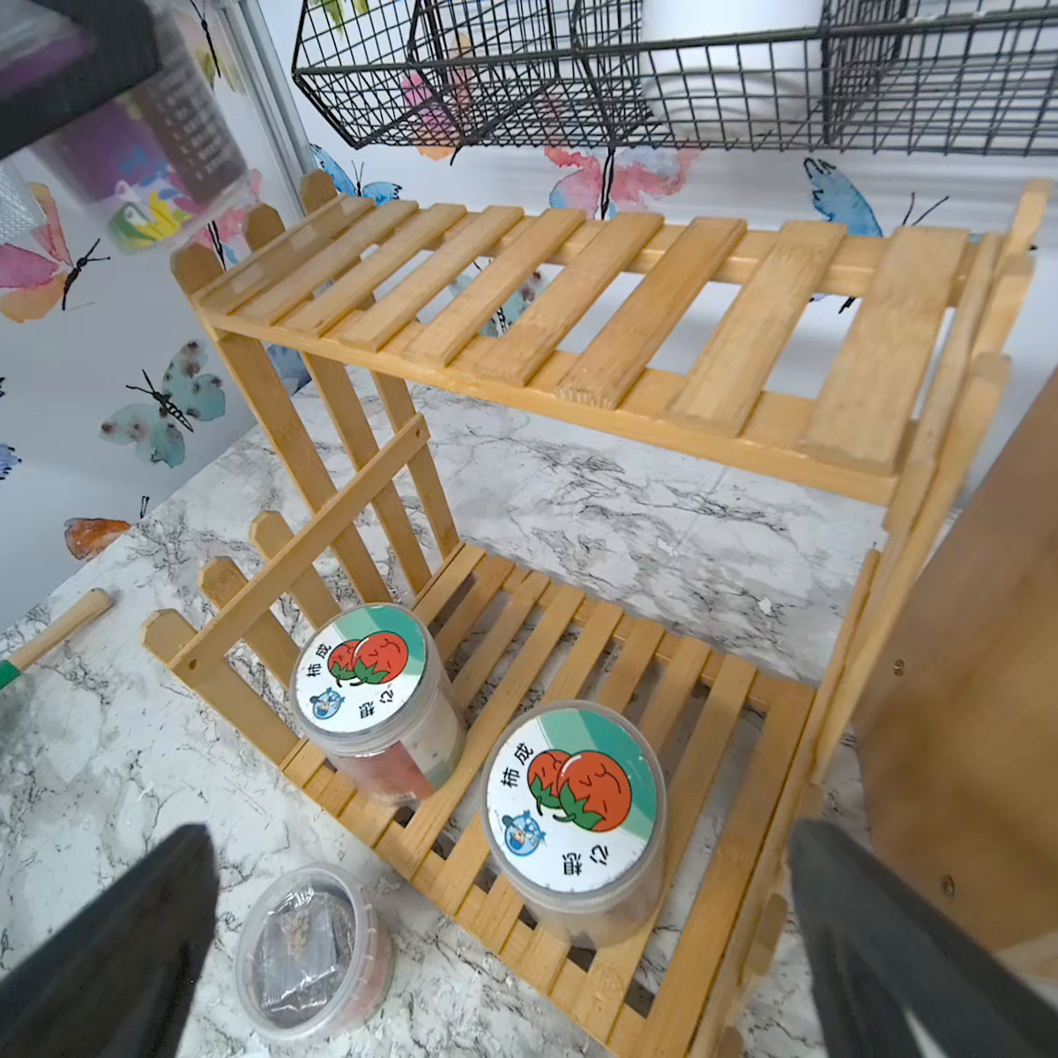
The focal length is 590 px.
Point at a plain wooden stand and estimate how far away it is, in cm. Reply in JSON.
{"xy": [845, 443], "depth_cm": 13.3}
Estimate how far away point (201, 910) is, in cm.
9.4
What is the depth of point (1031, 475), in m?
0.22
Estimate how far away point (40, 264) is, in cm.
56.9
